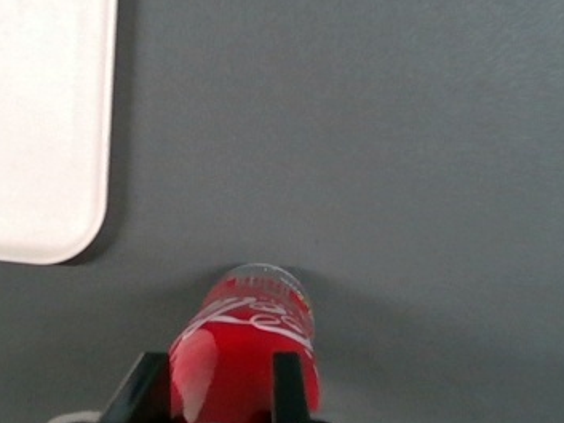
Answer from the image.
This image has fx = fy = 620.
Q: does the point at 106,382 sit further than 600 millimeters away from the lens
Reply YES or NO.
A: NO
Q: Tell me how far into the scene the point at 542,294 sits, measured from the camera. Measure in millimeters.
A: 322 millimeters
Q: Who's closer to the camera, the bottle at 243,353 or the point at 277,356?
A: the point at 277,356
Q: Distance of the point at 537,64 relative to the bottle at 243,353? Measure in millimeters.
A: 217 millimeters
Q: Please verify whether the lens is less than 500 millimeters from the point at 55,294. Reply YES or NO.
A: YES
Q: What is the depth value of the point at 548,296? Measure in millimeters.
A: 322 millimeters
Q: Looking at this photo, what's the depth of the point at 435,351? Measure in millimeters.
A: 327 millimeters
